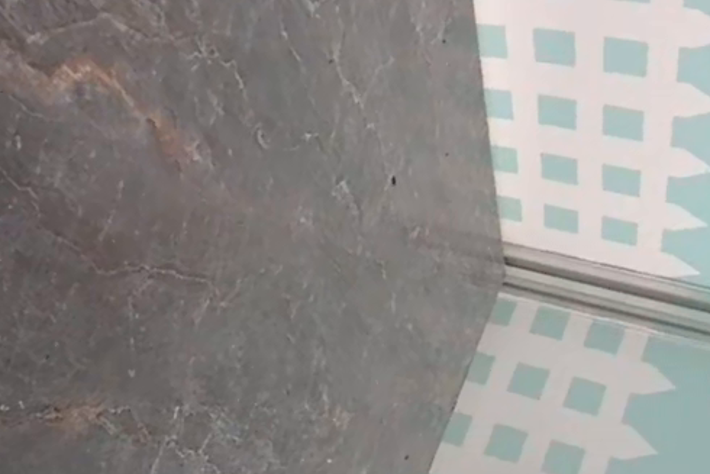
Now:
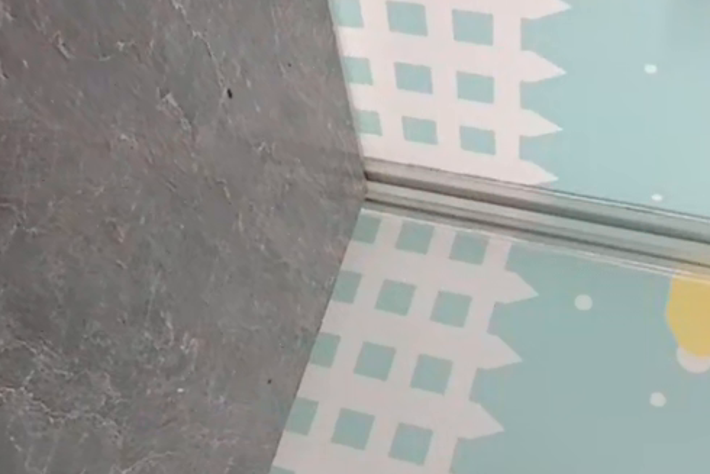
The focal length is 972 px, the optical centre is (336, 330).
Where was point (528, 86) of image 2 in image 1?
[675, 181]
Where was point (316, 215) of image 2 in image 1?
[459, 297]
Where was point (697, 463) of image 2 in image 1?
out of view
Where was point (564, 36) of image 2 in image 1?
out of view
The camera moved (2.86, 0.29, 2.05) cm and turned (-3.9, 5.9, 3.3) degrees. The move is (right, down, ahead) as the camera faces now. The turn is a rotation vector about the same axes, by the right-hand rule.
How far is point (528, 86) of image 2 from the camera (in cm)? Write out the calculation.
In image 1: (675, 181)
Lens distortion: small, but non-square pixels can throw off triangulation
Estimated depth: about 73.6 cm
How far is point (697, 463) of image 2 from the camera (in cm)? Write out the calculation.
In image 1: out of view, so can't triangulate
Estimated depth: about 73.8 cm
